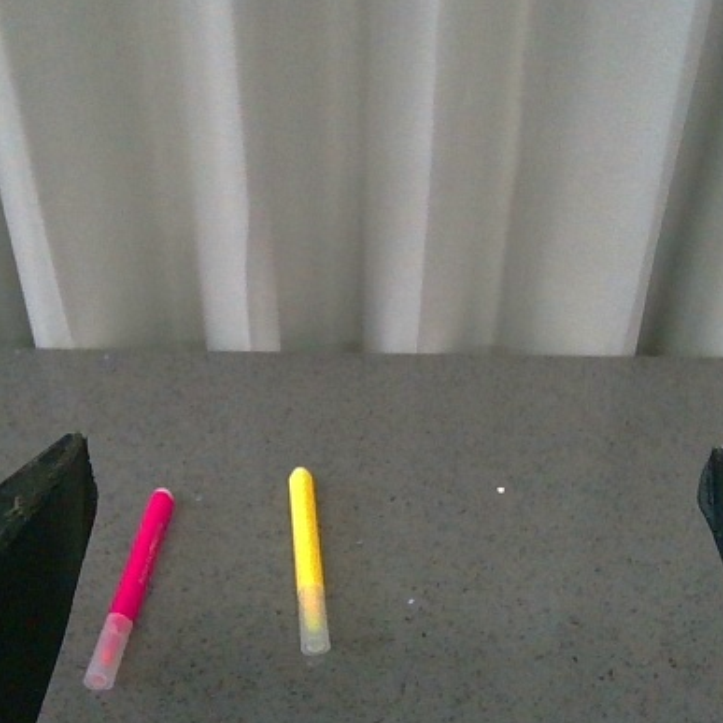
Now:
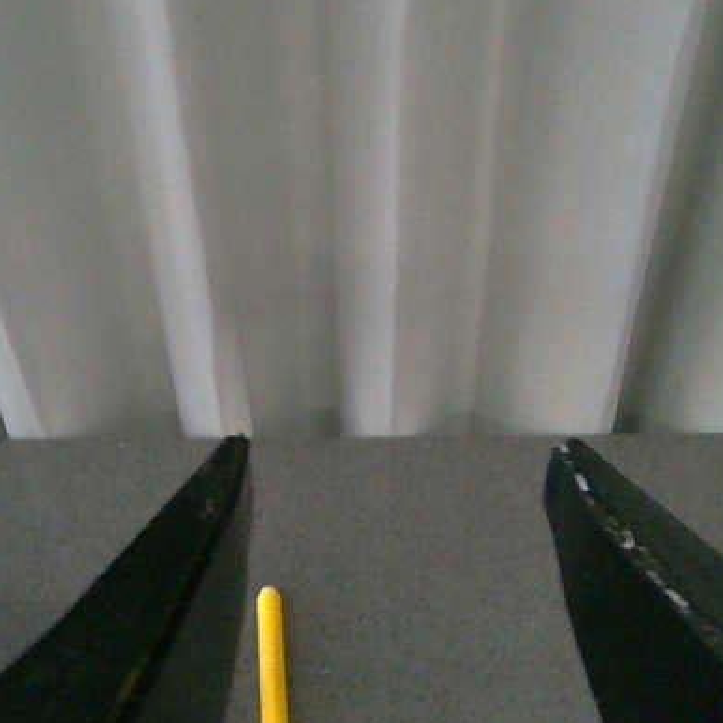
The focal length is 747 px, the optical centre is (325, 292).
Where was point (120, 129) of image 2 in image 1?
[167, 24]
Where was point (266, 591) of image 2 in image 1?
[298, 472]
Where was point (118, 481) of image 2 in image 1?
[147, 383]
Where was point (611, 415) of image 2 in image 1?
[634, 339]
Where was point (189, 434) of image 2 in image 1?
[215, 347]
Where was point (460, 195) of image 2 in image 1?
[494, 99]
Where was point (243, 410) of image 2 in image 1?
[273, 324]
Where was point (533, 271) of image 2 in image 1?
[562, 181]
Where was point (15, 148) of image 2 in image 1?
[66, 36]
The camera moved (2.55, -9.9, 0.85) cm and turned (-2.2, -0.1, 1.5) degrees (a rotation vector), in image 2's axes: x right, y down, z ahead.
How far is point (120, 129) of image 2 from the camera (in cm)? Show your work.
Same point in image 1: (167, 24)
Lens distortion: small
Without the rotation = (167, 24) rotated by (2.2, 0.1, -1.5) degrees = (159, -4)
Disparity in y = -4 - 129 = -133 px
Pixels from centre = -4 - 292 = -296 px
Depth = (focal length * move down - pixels from centre * move ahead) / disparity = (747 * (-9.9) - (-296) * 0.85) / (-133) = (-7395.3 - (-251.6)) / (-133) = -7143.7 / (-133) = 53.7 cm
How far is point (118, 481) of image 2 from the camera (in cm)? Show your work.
Same point in image 1: (147, 383)
Lens distortion: small
Without the rotation = (147, 383) rotated by (2.2, 0.1, -1.5) degrees = (151, 359)
Disparity in y = 359 - 481 = -122 px
Pixels from centre = 359 - 292 = 67 px
Depth = (focal length * move down - pixels from centre * move ahead) / disparity = (747 * (-9.9) - 67 * 0.85) / (-122) = (-7395.3 - 56.95) / (-122) = -7452.25 / (-122) = 61.1 cm
